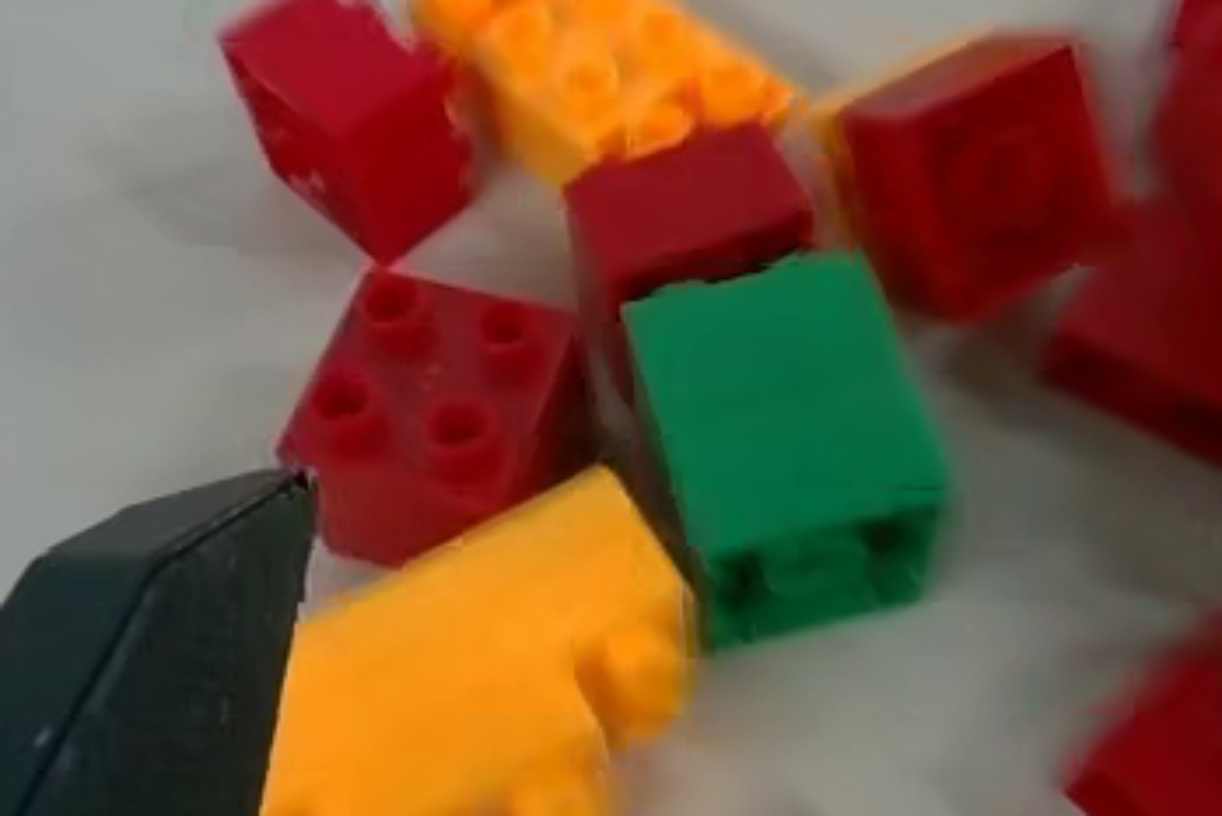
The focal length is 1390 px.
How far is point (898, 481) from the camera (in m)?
0.165
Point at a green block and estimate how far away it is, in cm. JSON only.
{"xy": [782, 418], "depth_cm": 17.2}
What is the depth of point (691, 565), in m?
0.171
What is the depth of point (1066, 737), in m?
0.170
